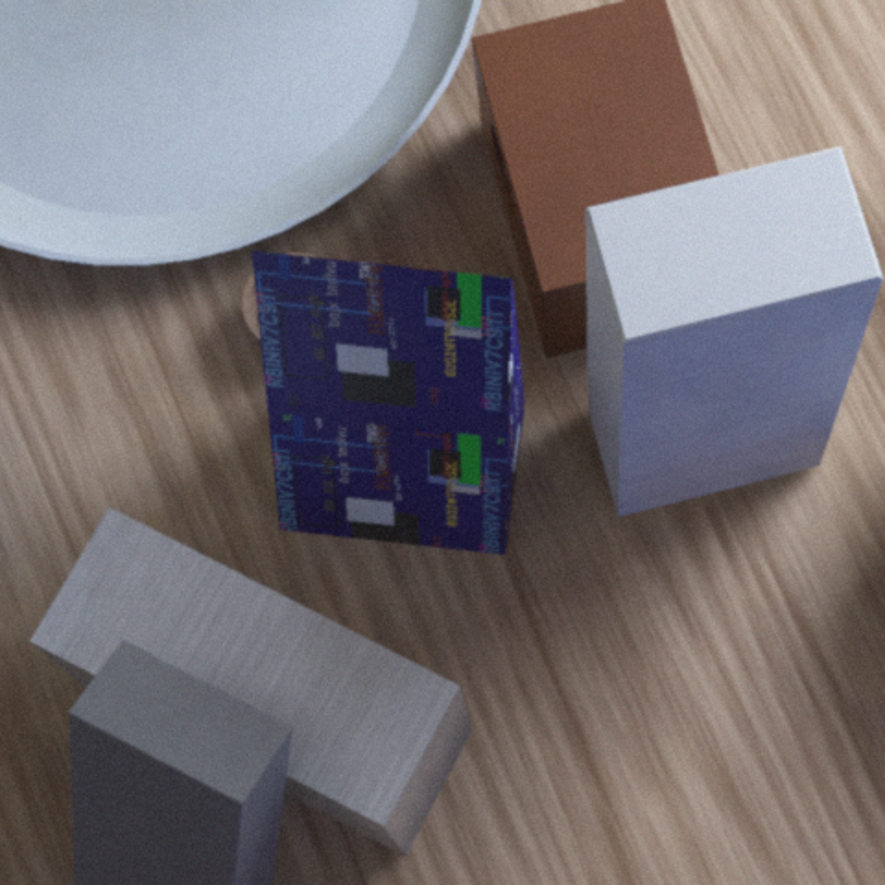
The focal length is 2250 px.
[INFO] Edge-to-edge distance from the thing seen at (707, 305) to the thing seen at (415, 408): 0.021 m
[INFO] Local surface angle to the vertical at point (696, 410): 0 degrees
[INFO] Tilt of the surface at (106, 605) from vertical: 90 degrees
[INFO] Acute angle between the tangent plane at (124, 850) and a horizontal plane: 68 degrees
